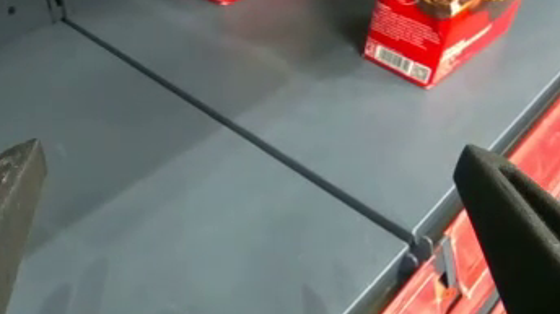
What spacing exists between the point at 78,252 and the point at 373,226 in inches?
5.19

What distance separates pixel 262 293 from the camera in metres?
0.22

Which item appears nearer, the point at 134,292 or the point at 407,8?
the point at 134,292

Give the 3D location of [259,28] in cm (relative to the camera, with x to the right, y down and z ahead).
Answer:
(-1.4, -8.2, 35.2)

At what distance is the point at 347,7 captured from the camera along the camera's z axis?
14.87 inches

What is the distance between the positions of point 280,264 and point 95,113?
13.3 cm

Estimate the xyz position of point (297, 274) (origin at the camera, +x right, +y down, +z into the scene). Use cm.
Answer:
(0.7, 4.9, 22.7)

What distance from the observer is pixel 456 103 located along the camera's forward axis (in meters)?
0.32

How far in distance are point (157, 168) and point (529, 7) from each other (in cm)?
28.8

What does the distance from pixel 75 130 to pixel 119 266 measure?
0.09 meters

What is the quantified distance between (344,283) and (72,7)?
253 millimetres

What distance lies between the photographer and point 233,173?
26.1 centimetres

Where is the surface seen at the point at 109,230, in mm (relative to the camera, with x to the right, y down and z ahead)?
(-75, 32, 230)

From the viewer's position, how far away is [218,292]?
8.47 inches

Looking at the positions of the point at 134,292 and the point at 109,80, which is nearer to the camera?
the point at 134,292

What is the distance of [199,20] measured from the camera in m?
0.35

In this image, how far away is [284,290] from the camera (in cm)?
22.0

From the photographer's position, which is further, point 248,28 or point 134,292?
point 248,28

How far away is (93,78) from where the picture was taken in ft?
1.00

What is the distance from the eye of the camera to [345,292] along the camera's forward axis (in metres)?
0.23

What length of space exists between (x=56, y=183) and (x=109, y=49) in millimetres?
110
